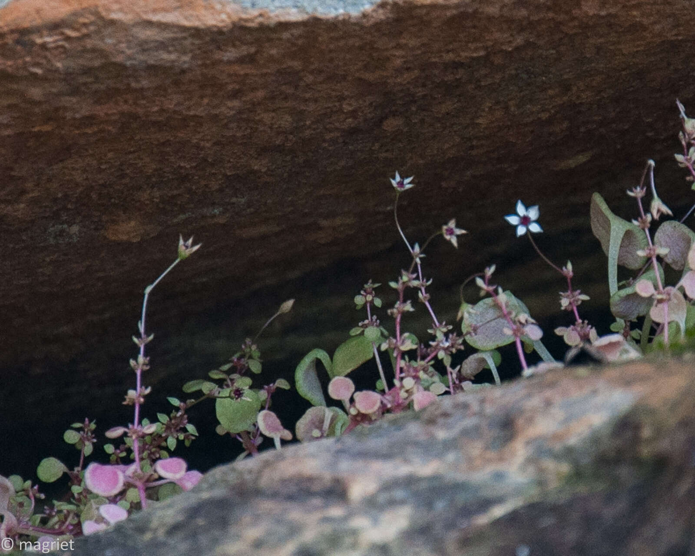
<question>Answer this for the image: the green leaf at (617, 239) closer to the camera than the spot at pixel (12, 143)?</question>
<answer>no</answer>
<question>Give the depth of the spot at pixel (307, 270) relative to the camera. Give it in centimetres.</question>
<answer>Its depth is about 31.8 cm.</answer>
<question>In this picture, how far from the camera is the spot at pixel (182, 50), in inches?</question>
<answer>It's roughly 9.1 in from the lens.</answer>
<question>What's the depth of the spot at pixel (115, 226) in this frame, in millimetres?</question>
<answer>Roughly 271 mm from the viewpoint.</answer>
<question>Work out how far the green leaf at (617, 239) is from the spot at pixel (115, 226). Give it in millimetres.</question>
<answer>Just about 122 mm.</answer>
